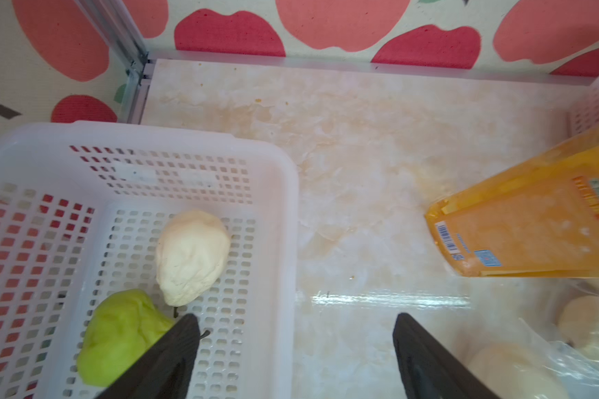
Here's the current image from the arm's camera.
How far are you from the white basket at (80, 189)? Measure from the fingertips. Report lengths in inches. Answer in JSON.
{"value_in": 11.2}

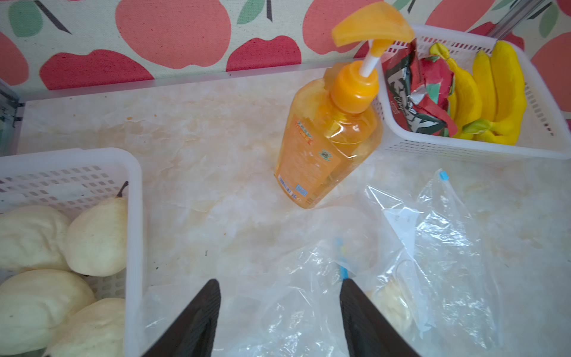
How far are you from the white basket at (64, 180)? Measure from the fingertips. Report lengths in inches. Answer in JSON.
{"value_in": 11.9}

